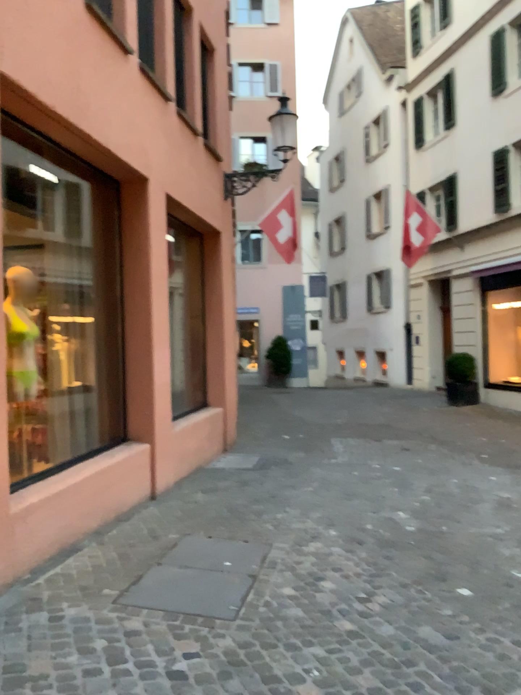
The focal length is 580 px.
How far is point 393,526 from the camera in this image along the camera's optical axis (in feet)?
15.6

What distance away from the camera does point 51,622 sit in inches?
117

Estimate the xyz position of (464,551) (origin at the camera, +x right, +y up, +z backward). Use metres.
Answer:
(1.53, -1.58, -4.36)

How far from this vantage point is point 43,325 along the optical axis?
4.59 m

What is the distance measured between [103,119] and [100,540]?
10.9ft

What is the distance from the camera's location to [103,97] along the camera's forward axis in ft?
15.9

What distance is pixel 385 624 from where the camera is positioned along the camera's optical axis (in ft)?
10.4

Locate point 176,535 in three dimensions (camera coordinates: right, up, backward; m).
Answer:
(-0.62, -1.45, -4.34)

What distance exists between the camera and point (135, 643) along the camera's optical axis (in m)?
2.78

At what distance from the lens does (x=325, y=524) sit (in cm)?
475

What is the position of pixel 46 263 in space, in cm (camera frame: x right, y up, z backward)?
(-170, 61, -465)

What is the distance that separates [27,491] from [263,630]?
5.31ft

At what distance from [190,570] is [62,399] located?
6.11 ft

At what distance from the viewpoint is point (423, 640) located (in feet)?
9.88

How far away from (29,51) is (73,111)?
1.96 feet

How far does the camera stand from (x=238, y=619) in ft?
10.2
